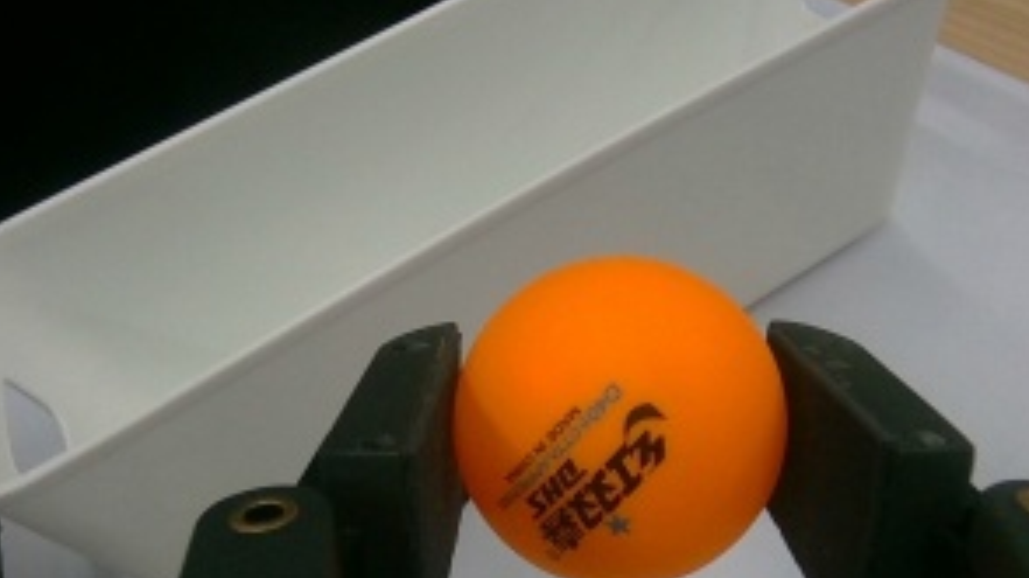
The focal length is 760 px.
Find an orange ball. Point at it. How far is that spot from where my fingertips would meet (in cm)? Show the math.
Where the fingertips would meet: at (618, 446), depth: about 11.2 cm
Orange ball: at (617, 418), depth: about 7.9 cm
Ahead = object depth - fingertip depth = 7.9 - 11.2 = -3.3 cm
Right of the fingertips: about -0.3 cm
Down from the fingertips: about -0.5 cm
Total distance = sqrt(ahead^2 + right^2 + down^2) = sqrt((-3.3)^2 + (-0.3)^2 + (-0.5)^2) = 3.4 cm
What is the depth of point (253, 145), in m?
0.226
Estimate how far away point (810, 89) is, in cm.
19.6
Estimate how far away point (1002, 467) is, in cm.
21.1
